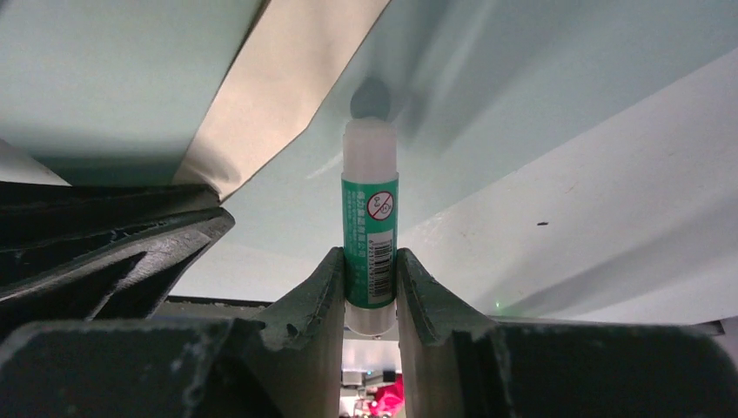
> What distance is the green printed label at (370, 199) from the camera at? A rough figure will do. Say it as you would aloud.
twelve centimetres
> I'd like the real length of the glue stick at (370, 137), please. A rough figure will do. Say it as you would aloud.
seven centimetres
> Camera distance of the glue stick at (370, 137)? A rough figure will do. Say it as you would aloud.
eleven centimetres
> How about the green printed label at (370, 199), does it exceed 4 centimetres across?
no
